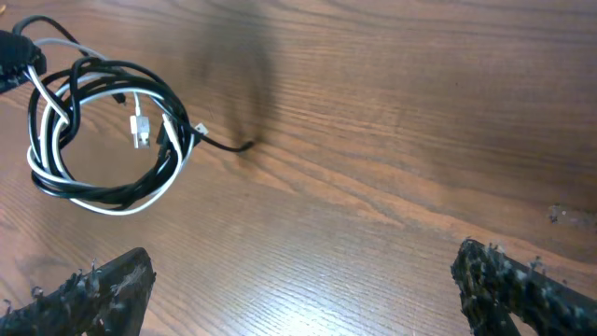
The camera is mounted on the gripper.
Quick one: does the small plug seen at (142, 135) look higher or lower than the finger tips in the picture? higher
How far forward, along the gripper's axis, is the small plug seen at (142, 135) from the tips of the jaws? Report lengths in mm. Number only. 150
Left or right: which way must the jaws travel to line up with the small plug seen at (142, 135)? left
